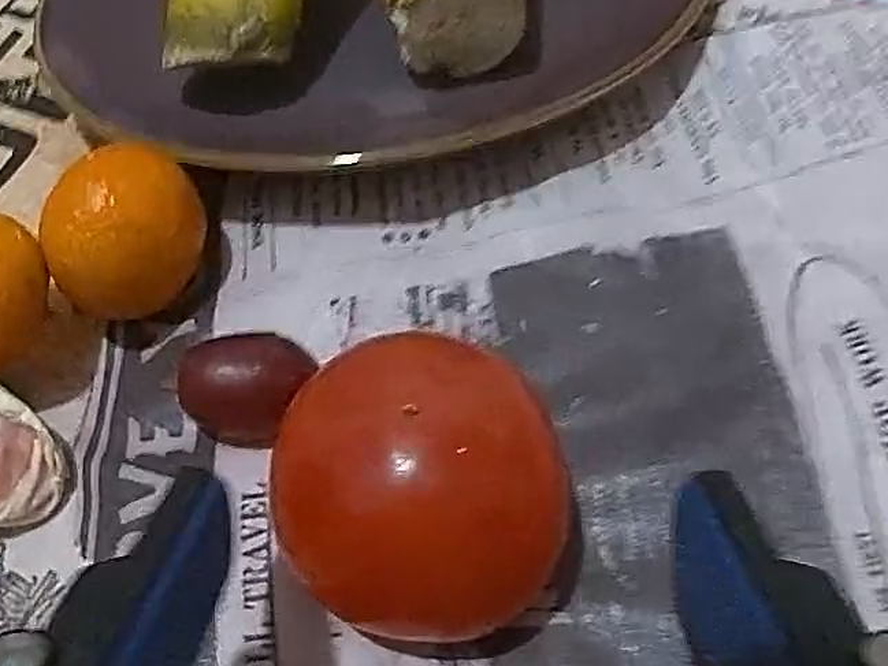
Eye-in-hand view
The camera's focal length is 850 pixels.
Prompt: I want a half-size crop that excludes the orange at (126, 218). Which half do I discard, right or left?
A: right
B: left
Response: B

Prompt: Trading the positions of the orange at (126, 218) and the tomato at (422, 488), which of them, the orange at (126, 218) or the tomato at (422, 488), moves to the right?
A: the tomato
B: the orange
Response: B

